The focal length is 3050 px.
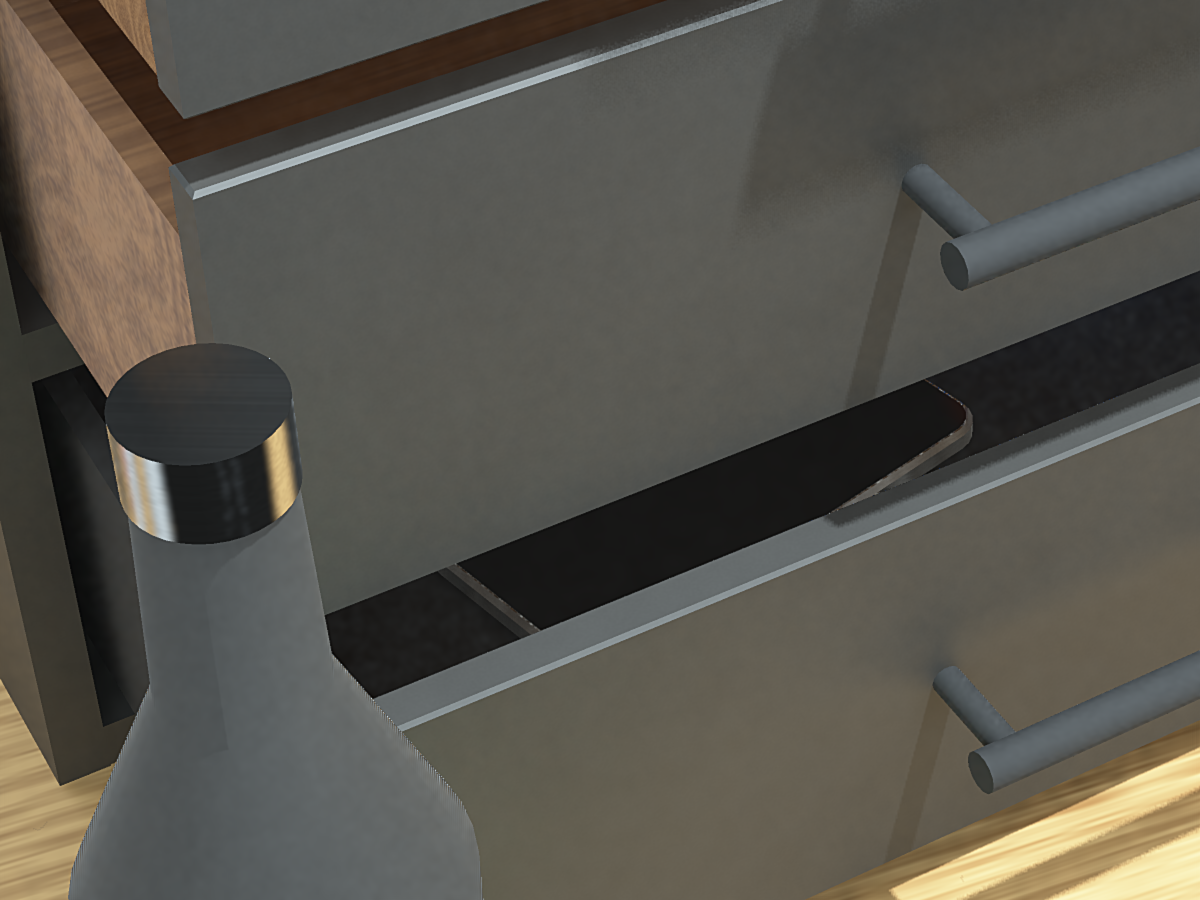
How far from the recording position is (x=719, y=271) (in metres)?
0.657

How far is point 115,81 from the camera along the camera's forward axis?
31.99 inches

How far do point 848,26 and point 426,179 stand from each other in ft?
0.321

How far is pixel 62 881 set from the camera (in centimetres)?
80.9

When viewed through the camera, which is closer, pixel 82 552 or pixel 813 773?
pixel 813 773

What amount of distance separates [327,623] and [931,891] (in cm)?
18.4

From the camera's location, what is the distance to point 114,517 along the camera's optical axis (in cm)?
76.3

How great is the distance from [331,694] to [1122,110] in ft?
0.854

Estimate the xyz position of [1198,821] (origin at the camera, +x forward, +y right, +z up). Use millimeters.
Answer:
(811, 159, -99)

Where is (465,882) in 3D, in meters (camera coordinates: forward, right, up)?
(0.557, -0.025, -0.079)

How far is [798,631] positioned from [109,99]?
7.89 inches

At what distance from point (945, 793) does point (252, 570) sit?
32.3 centimetres

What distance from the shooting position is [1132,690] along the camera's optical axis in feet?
2.412

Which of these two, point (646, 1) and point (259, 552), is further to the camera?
point (646, 1)

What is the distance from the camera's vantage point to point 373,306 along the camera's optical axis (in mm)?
615

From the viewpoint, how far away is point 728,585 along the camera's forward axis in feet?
2.262

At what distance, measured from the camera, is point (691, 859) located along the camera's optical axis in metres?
0.740

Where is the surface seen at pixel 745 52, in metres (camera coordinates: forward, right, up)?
(0.624, 0.030, 0.081)

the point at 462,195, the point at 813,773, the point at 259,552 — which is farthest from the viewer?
the point at 813,773

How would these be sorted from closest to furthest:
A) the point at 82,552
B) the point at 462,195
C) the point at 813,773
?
the point at 462,195, the point at 813,773, the point at 82,552

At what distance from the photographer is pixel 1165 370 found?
921mm

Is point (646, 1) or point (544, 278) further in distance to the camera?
point (646, 1)

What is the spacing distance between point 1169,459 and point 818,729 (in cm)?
10.7
